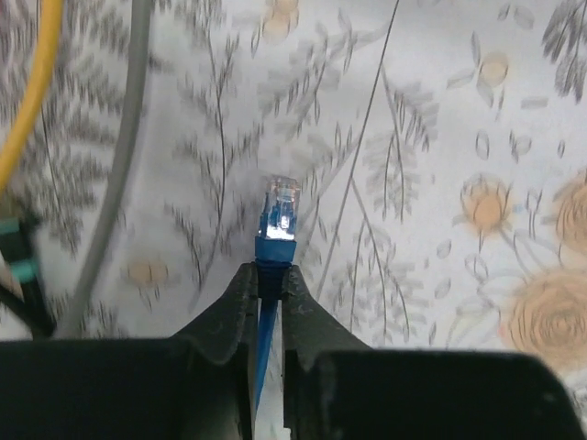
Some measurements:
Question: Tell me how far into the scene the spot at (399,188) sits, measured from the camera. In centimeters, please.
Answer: 14.7

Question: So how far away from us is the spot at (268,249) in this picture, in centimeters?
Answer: 13.9

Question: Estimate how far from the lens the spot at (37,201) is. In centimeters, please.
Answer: 15.0

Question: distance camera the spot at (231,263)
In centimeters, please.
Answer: 15.3

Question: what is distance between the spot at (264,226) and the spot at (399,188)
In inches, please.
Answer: 2.0

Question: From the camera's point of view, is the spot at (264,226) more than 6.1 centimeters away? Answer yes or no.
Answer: yes

